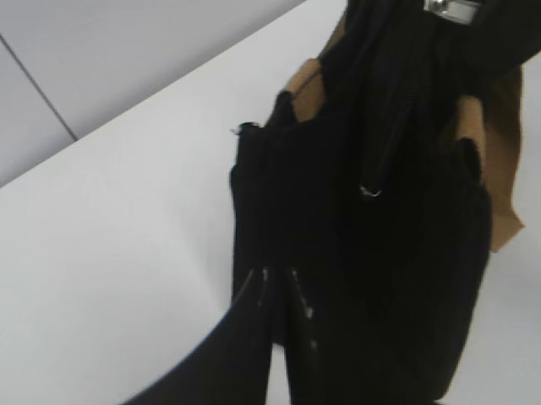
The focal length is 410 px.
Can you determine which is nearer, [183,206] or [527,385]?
[527,385]

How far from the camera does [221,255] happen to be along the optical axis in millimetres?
305

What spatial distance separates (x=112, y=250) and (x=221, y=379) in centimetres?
27.2

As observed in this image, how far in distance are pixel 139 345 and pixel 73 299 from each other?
65 millimetres

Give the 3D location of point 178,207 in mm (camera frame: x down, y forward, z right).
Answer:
(13, 334, -76)

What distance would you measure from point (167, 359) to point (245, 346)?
0.209 m

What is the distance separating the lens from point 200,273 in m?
0.296

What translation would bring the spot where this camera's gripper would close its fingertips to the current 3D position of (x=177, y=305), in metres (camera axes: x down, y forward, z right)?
(0.045, 0.162, -0.067)

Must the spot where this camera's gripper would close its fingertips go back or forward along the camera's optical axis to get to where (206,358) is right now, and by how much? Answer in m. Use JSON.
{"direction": "back", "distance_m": 0.046}

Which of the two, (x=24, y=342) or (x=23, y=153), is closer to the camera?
(x=24, y=342)

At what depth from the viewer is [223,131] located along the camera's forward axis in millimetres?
391

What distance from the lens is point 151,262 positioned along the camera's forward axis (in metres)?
0.303

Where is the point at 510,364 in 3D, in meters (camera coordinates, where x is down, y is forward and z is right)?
(0.102, 0.246, 0.140)

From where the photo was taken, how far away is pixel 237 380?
0.067 metres

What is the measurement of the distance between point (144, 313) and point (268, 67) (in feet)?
0.929

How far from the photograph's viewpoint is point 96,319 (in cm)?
28.5

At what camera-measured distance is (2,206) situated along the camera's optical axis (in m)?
0.354

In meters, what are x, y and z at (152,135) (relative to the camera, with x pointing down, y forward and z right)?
(-0.052, 0.391, -0.113)

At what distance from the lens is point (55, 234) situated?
33.1cm

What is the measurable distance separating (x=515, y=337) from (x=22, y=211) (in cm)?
37.4

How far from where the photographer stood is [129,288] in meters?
0.294

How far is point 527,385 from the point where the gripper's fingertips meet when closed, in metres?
0.203

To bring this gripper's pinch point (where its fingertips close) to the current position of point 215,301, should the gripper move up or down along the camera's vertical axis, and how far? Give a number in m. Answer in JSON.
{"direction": "down", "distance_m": 0.043}

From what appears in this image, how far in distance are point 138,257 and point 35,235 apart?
0.093 metres
